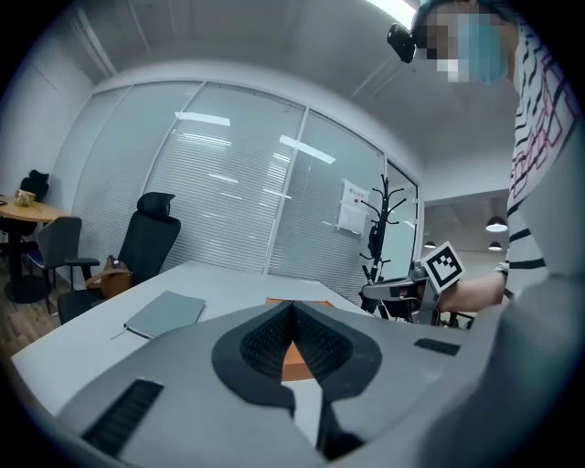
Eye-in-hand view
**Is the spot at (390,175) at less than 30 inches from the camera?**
no

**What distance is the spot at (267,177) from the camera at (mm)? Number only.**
1022

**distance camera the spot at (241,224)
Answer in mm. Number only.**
968

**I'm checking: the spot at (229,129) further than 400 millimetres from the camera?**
yes

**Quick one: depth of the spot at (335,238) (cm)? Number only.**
120.3

